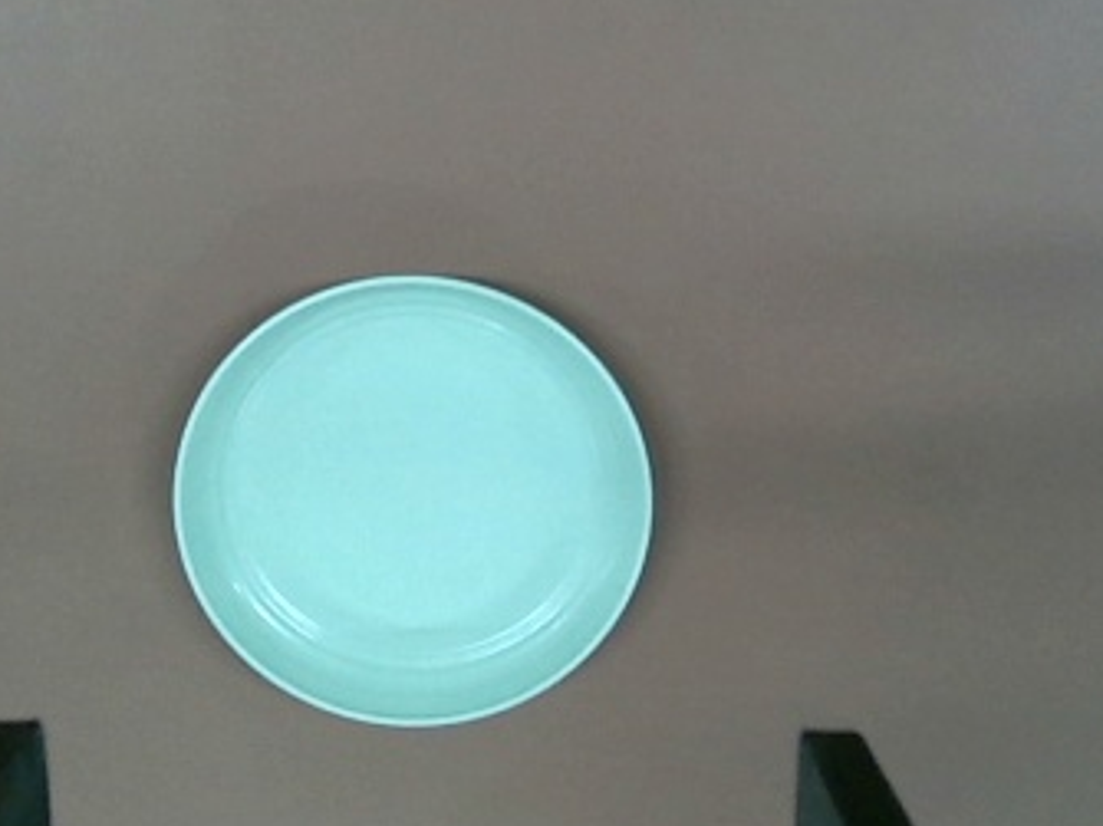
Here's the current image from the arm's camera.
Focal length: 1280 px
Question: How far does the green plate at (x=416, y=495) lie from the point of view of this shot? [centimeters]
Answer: Somewhere near 55.0 cm.

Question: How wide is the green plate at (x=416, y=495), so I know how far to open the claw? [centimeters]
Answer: I'd put it at 19.9 cm.

